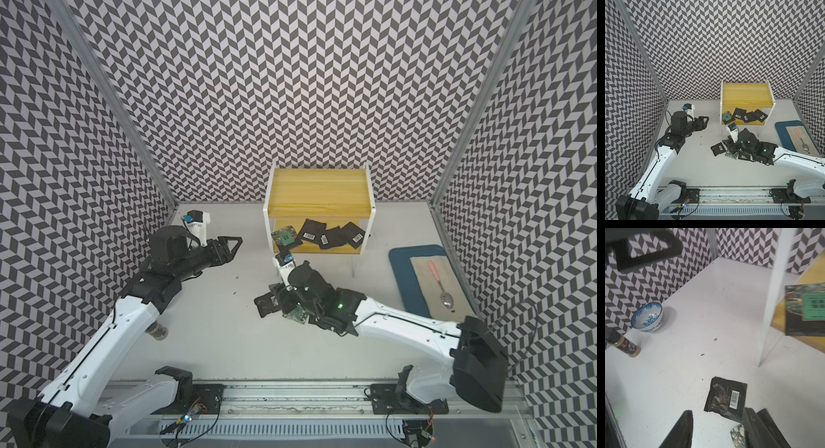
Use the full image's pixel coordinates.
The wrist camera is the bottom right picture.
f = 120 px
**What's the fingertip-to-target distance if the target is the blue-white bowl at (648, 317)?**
43.8 centimetres.

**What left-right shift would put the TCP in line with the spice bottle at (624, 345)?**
Something like 25.3 centimetres to the left.

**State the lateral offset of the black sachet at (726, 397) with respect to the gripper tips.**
Estimate: 3.7 centimetres to the right.

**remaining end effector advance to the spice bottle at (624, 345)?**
About 25.1 centimetres.

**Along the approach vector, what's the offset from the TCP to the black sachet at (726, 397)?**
The black sachet at (726, 397): 13.8 centimetres.

